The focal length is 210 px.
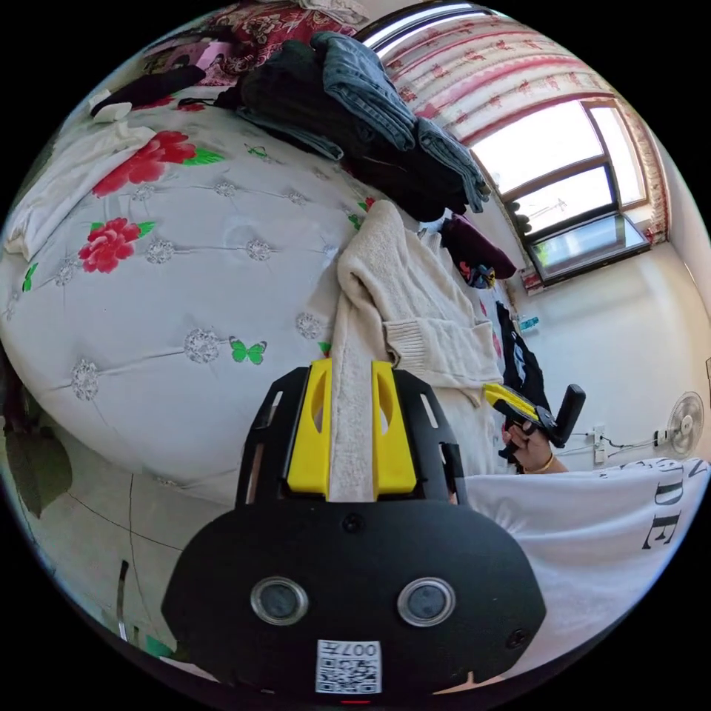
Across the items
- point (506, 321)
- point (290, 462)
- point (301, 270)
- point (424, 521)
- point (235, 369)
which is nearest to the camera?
point (424, 521)

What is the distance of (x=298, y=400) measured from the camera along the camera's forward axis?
90mm

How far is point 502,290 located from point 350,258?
6.578ft

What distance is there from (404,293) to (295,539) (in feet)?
1.258

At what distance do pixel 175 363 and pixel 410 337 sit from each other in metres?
0.311

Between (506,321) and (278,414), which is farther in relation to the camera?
(506,321)

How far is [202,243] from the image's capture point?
17.9 cm

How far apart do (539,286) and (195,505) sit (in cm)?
276.9

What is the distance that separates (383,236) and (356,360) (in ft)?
0.710

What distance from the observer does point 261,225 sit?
9.25 inches

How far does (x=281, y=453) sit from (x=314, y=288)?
9.77 inches

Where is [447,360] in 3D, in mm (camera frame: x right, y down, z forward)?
(175, -5, 390)

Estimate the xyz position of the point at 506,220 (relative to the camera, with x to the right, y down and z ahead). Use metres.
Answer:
(1.385, -1.337, 1.389)

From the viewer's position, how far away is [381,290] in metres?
0.306

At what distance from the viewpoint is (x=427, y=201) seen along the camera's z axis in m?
0.533

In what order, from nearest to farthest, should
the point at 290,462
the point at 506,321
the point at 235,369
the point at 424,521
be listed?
1. the point at 424,521
2. the point at 290,462
3. the point at 235,369
4. the point at 506,321

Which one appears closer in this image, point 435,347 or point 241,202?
point 241,202

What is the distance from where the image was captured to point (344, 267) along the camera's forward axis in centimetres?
27.5

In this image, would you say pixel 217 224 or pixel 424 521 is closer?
pixel 424 521

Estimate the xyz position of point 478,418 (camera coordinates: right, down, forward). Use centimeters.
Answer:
(31.7, 14.7, 48.9)

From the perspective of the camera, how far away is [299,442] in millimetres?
73

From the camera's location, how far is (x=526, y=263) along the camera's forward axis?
1.638 metres

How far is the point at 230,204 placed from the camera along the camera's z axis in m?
0.207
